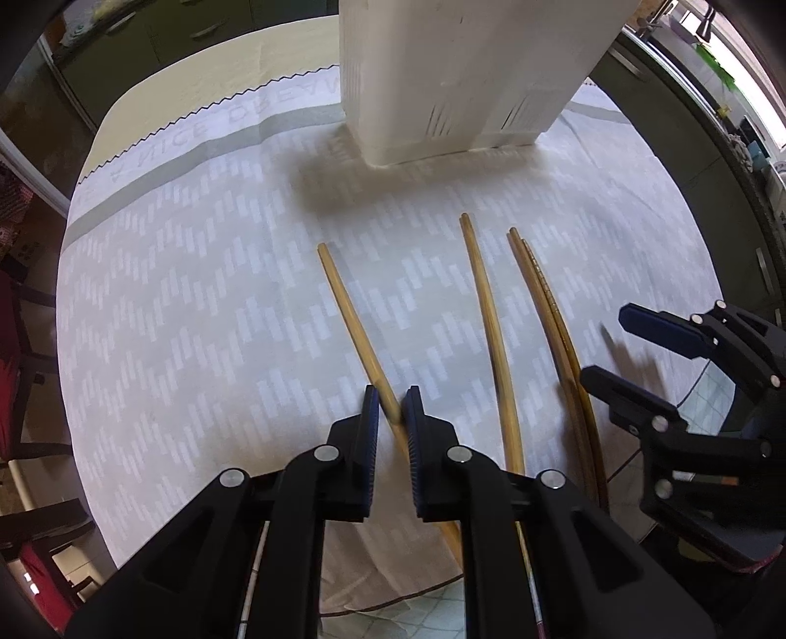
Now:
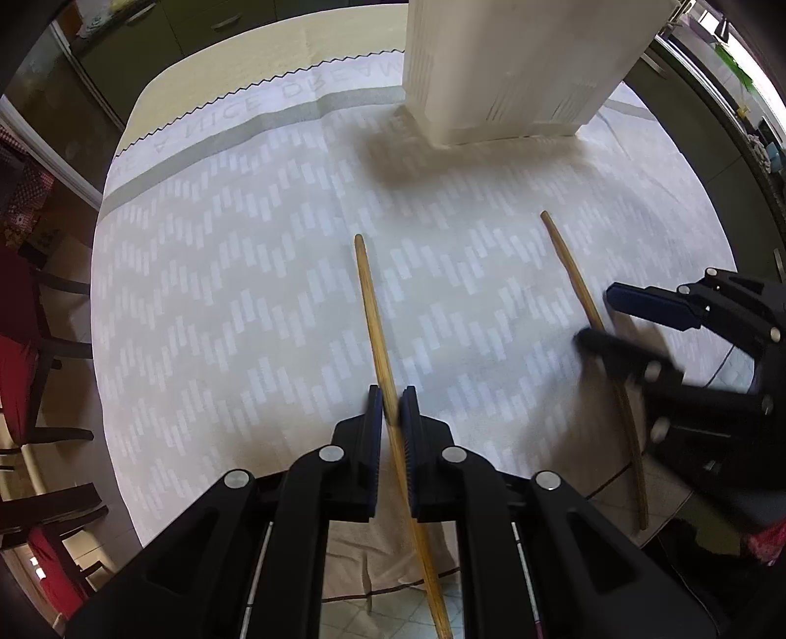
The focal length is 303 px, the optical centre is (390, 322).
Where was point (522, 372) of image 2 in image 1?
[458, 409]
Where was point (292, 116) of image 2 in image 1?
[234, 143]
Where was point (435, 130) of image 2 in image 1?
[370, 150]
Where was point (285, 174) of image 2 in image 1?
[221, 206]
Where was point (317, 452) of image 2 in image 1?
on the gripper
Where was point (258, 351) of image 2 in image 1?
[195, 388]
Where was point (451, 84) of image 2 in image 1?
[379, 102]
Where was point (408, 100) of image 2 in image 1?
[348, 118]
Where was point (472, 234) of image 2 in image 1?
[406, 265]
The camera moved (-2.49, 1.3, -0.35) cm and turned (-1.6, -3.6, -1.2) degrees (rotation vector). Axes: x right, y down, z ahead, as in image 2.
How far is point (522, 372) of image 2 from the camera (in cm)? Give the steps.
Same point in image 1: (458, 409)
Lens distortion: too large to triangulate
Depth by eye ≈ 13.4 cm
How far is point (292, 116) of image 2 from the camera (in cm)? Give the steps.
Same point in image 1: (234, 143)
Lens distortion: too large to triangulate
Depth by eye ≈ 15.8 cm
